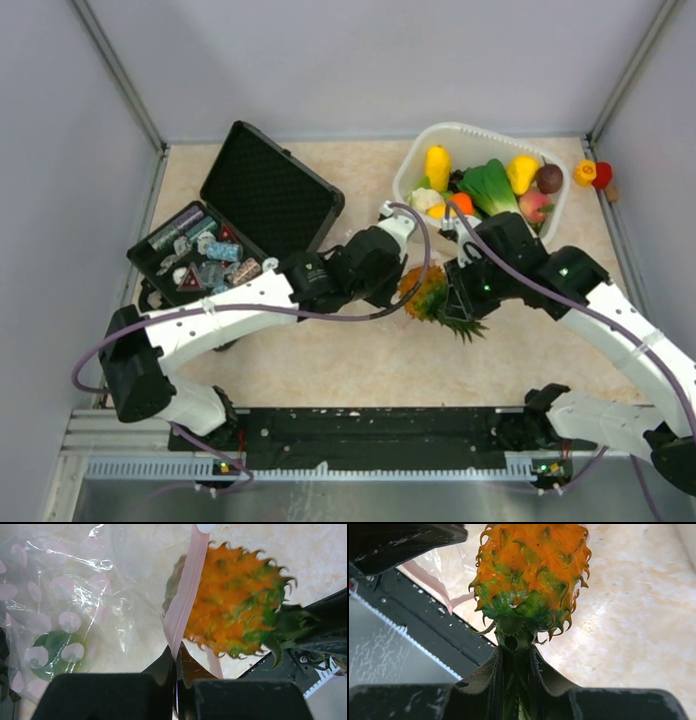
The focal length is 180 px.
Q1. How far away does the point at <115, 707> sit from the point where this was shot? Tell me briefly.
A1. Depth: 30 mm.

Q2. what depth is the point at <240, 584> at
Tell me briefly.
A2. Estimated at 124 mm.

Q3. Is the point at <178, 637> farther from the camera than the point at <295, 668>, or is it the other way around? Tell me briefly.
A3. Looks like the point at <295, 668>.

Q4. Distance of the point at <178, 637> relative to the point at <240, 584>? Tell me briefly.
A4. About 58 mm.

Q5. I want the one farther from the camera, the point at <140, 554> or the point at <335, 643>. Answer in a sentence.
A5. The point at <140, 554> is deeper.

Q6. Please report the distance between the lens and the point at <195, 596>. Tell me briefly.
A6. Depth: 134 mm.

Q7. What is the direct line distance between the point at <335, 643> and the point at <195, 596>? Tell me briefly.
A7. Looks like 107 mm.

